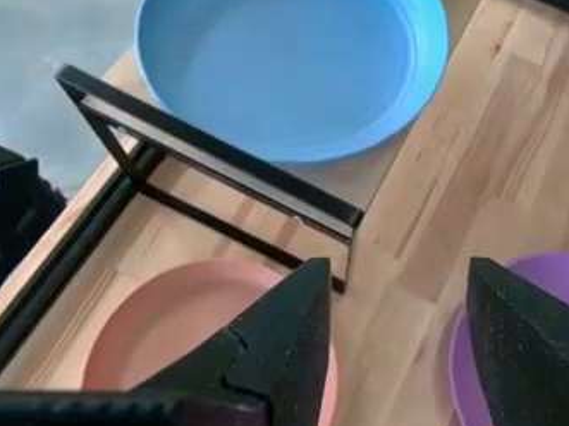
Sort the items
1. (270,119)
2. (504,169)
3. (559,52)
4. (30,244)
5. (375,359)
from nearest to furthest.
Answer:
(270,119)
(375,359)
(504,169)
(559,52)
(30,244)

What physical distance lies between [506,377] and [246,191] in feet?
0.907

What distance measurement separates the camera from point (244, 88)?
1.208 feet

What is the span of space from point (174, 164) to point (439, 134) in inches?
9.87

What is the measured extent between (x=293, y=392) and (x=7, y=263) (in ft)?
3.944

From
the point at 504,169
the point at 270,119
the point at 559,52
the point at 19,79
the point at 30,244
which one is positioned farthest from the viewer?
the point at 19,79

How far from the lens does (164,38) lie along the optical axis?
0.360 meters

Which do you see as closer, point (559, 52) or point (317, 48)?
point (317, 48)

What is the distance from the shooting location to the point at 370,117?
0.361 meters

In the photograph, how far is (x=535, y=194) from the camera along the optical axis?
49.4cm

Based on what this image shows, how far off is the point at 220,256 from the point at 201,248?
18 millimetres

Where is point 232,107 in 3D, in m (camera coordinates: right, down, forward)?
(-0.032, -0.068, 0.360)

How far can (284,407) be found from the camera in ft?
0.215

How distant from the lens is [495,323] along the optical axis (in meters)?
0.085

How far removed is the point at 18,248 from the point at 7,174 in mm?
166

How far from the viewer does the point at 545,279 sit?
449 millimetres

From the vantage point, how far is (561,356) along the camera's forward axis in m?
0.065

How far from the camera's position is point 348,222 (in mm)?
299

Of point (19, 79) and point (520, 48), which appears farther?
point (19, 79)

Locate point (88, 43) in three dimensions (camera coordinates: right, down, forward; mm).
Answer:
(-569, -500, 1694)

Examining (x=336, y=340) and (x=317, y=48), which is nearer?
(x=317, y=48)

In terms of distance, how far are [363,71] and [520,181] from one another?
22.1 centimetres

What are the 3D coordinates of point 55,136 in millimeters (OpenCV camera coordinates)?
(-602, -207, 1560)
